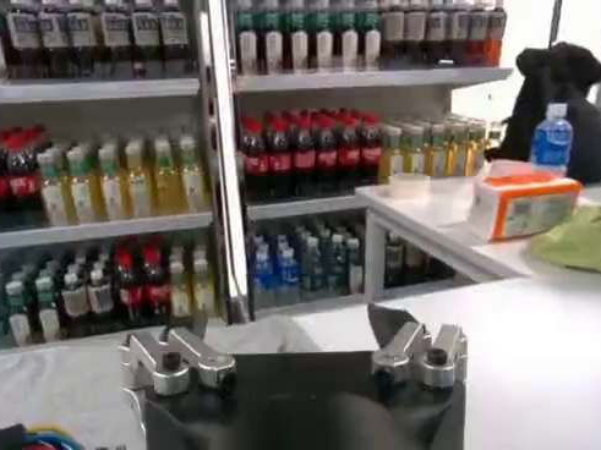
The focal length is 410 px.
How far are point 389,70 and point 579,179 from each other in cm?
59.0

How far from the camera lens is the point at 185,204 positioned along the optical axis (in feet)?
3.72

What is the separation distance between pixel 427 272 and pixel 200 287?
76.1cm

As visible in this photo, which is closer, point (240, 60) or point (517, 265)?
point (517, 265)

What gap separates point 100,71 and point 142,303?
2.118 ft

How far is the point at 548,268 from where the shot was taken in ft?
1.88

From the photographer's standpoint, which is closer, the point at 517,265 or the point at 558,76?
the point at 517,265

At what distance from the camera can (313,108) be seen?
1482 mm

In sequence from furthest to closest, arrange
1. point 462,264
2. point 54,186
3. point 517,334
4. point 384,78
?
point 384,78 > point 54,186 > point 462,264 > point 517,334

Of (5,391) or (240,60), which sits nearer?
(5,391)

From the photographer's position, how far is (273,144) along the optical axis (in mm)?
1170

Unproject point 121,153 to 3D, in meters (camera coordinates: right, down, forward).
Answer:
(-0.495, -0.198, 1.098)

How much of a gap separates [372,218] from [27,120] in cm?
110.9

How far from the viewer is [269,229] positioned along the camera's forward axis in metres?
1.41

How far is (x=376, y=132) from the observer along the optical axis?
4.102ft

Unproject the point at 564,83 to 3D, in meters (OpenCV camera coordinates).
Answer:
(0.687, -0.367, 1.086)

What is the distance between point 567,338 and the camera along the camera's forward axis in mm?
411

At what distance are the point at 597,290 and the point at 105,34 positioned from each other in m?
1.13

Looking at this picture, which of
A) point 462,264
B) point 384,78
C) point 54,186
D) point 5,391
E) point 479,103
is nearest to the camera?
point 5,391

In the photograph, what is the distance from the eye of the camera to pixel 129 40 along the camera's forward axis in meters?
1.03

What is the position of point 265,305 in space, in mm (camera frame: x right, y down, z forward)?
(-109, 243, 1226)

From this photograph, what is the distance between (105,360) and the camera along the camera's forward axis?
37.9 cm

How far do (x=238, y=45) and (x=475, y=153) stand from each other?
0.82 m
